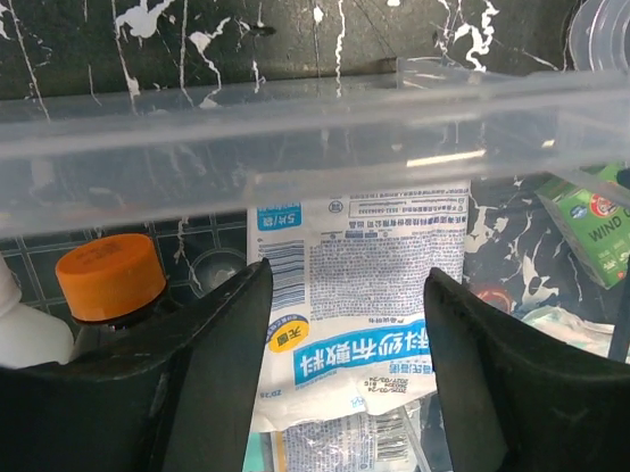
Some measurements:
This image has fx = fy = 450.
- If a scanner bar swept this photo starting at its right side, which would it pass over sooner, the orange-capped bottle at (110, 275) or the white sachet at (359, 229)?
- The white sachet.
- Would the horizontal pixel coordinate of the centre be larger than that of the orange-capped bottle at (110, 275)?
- Yes.
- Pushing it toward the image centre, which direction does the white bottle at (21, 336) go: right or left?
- Right.
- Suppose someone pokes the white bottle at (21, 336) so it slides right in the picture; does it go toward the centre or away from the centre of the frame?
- Toward the centre.
